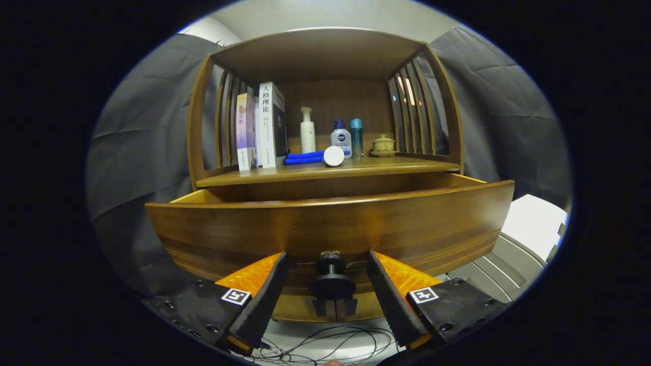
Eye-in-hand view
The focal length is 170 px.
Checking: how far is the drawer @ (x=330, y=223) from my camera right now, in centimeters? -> 13.2 centimeters
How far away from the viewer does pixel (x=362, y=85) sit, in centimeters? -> 52.0 centimeters
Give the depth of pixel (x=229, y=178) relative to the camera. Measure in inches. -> 10.2 inches
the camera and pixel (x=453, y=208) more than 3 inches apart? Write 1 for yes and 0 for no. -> 1
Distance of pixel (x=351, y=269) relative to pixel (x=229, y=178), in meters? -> 0.257 meters
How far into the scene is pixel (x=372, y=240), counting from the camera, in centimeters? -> 13.8 centimeters
